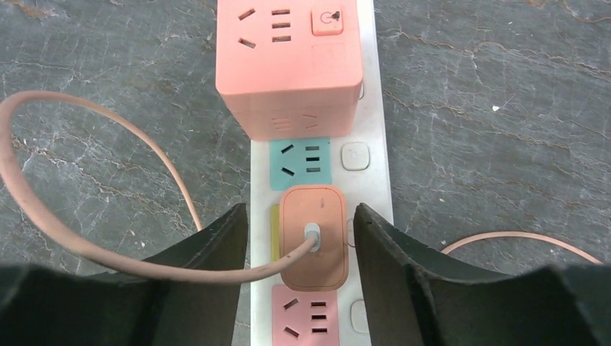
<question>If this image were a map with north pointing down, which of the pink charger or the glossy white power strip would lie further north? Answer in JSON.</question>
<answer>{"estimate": "the glossy white power strip"}</answer>
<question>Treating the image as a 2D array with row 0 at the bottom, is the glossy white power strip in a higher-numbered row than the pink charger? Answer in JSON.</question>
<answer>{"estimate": "no"}</answer>
